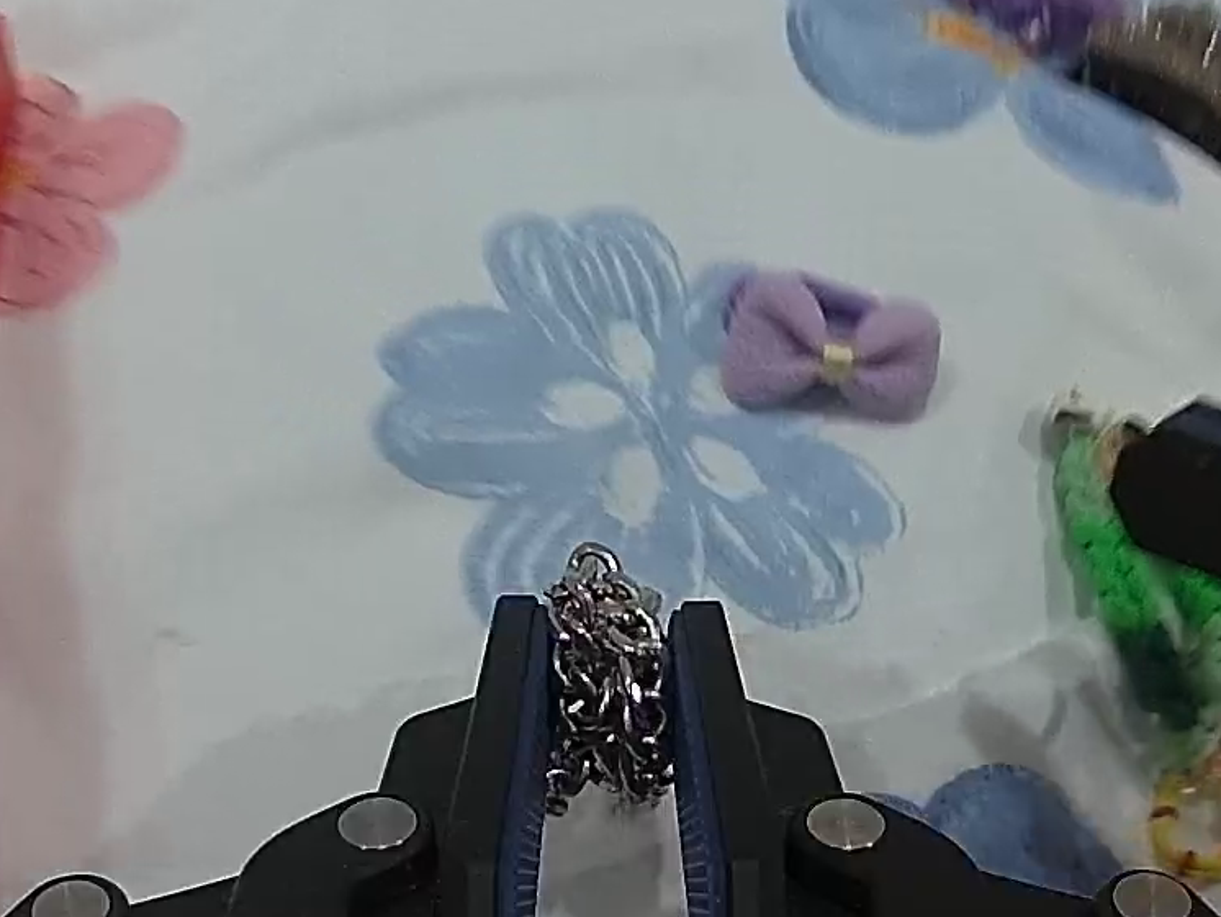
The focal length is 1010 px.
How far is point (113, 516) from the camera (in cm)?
17.3
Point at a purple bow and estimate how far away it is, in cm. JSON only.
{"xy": [792, 328], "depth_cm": 21.5}
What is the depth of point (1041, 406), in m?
0.233
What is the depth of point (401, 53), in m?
0.257
